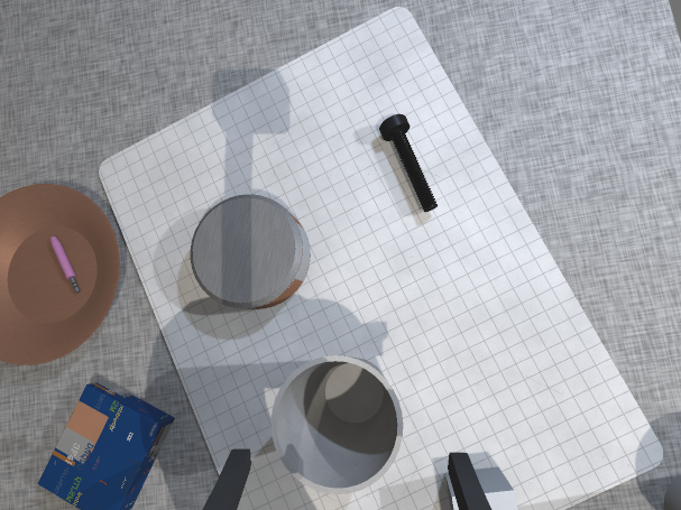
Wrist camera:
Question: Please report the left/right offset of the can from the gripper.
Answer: 7.4 cm left, approximately.

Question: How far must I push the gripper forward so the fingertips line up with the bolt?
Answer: Still 17.9 cm.

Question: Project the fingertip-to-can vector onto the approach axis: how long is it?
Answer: 14.4 cm from the fingertips.

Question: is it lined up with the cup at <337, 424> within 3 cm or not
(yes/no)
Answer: No

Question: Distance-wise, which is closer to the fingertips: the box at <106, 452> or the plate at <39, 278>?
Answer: the box

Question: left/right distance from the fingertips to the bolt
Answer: For the bolt: 4.2 cm right.

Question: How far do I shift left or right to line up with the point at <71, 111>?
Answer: About 25.4 cm left.

